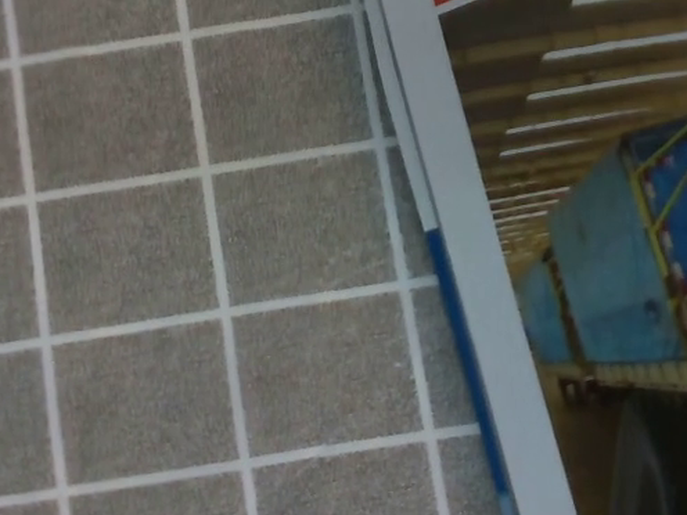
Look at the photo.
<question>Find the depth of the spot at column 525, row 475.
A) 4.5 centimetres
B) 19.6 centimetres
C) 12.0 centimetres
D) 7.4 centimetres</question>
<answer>B</answer>
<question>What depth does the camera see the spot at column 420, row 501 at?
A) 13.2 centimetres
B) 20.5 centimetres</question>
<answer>B</answer>
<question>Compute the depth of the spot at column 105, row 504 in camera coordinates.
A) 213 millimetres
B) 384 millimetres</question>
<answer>A</answer>
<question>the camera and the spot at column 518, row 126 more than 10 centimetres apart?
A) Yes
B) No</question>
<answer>A</answer>
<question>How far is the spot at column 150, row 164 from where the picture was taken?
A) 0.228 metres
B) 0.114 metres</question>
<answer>A</answer>
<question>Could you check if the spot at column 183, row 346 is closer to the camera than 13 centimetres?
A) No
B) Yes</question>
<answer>A</answer>
